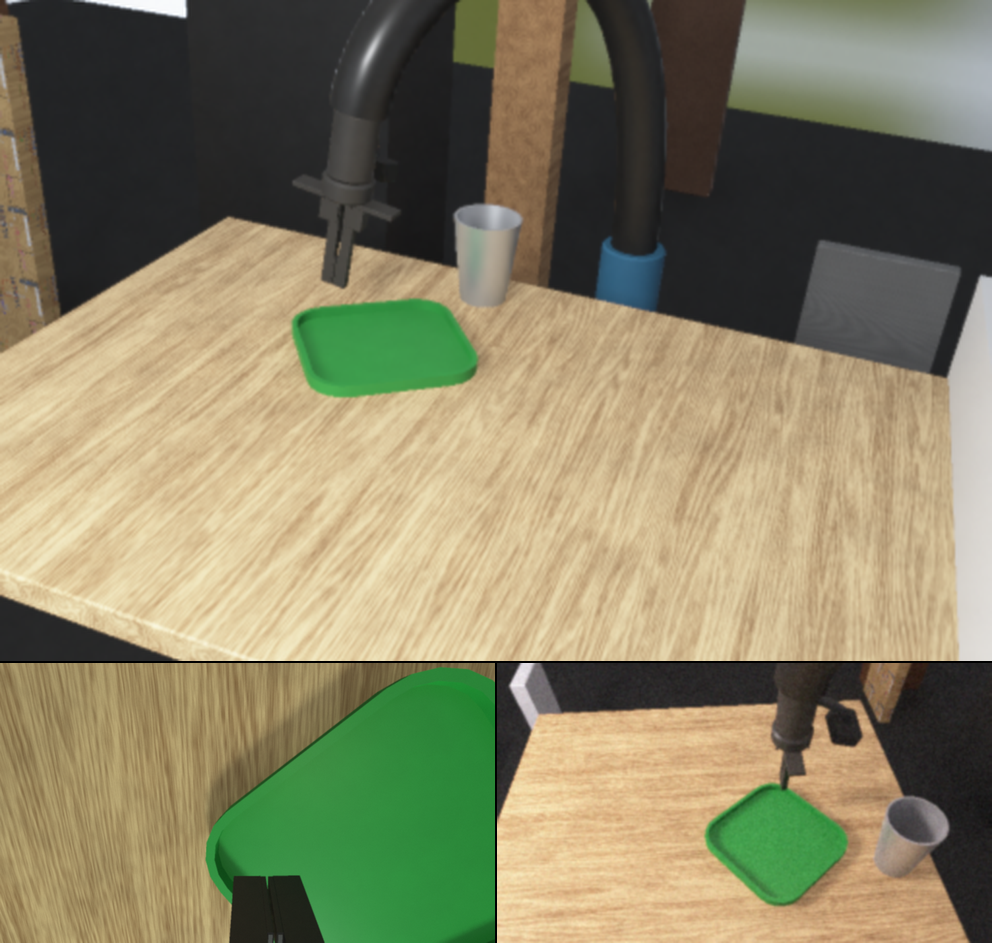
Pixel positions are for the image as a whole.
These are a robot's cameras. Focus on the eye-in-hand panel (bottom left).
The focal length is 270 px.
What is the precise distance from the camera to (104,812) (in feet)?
0.64

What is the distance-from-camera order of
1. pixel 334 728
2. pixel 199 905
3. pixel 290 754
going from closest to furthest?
pixel 334 728 → pixel 290 754 → pixel 199 905

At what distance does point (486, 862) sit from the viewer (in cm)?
16.6

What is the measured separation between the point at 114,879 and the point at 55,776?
8.9cm

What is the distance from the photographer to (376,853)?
17.4cm

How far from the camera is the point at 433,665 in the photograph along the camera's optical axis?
14.4cm

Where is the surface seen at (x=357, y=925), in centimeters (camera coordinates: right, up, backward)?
(7.9, -8.8, -19.0)

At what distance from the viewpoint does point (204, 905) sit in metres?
0.21

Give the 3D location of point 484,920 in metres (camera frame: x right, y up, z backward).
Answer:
(0.157, -0.077, -0.176)

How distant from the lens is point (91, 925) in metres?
0.23

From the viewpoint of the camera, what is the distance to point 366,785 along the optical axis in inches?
6.40

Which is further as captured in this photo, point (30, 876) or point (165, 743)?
point (30, 876)

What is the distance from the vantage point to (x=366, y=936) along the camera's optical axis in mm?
191

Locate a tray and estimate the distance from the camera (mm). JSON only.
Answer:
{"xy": [382, 816], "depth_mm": 167}

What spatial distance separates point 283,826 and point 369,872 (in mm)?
66

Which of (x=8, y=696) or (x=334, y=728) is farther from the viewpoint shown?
(x=8, y=696)

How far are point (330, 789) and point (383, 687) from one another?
0.210 ft

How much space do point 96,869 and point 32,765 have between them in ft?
0.29
